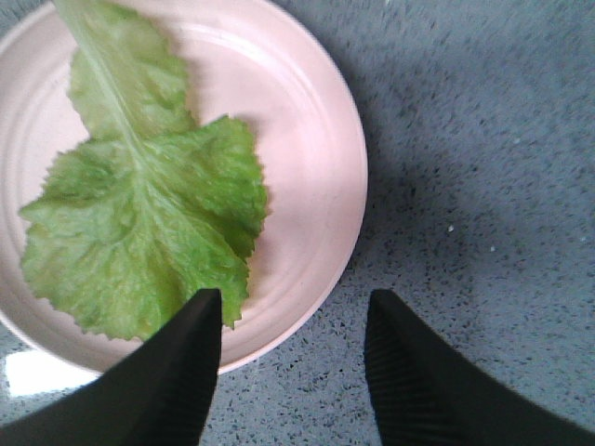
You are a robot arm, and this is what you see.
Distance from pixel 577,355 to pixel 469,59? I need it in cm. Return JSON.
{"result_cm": 16.9}
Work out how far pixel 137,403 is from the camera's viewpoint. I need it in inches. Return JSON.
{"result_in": 2.7}
